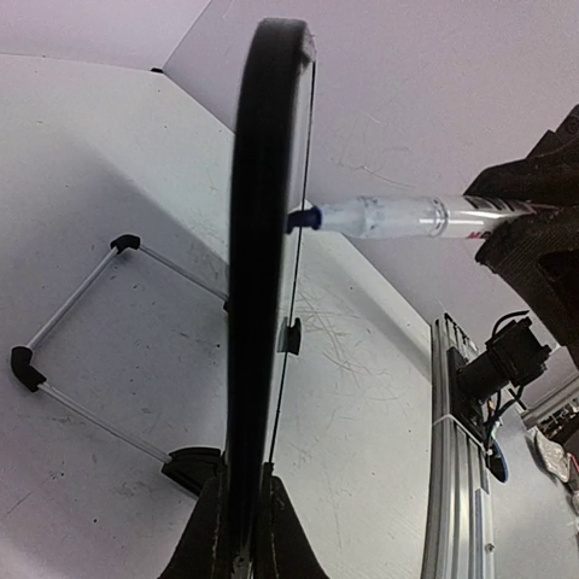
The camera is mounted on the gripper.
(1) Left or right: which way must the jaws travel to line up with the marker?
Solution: In this image, the marker sits on the gripper's right.
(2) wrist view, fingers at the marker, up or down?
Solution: Pointing the TCP at the marker means moving it in the image up.
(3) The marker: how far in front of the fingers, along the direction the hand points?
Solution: To be level with the marker, the gripper must still advance 1.7 centimetres.
